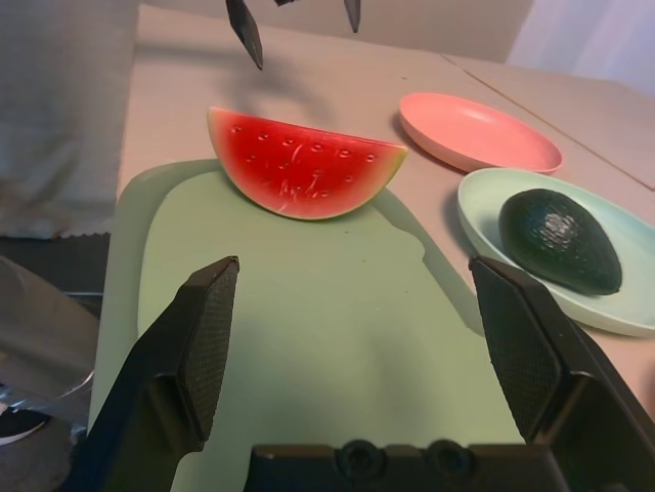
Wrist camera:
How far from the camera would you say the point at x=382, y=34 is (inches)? 39.8in
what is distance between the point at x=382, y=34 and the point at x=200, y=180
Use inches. 35.1in
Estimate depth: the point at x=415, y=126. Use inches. 18.4in
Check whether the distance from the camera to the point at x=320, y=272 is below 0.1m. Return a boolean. false
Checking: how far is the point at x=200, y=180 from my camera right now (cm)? 30.4cm
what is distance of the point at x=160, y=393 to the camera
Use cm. 7.9cm
